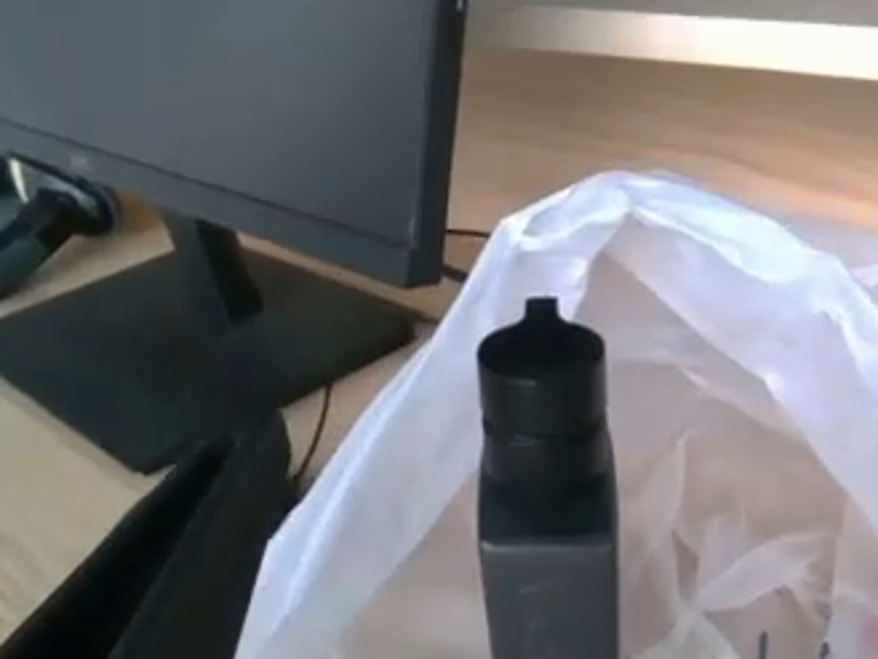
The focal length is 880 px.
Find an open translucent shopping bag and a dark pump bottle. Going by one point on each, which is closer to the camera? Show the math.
Open translucent shopping bag: pixel (788, 385), depth ≈ 28.4 cm
Dark pump bottle: pixel (548, 572), depth ≈ 20.6 cm
Compare the depths: 20.6 < 28.4
Answer: dark pump bottle
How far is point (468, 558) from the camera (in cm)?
31.6
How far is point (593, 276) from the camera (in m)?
0.28
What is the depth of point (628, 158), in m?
0.50
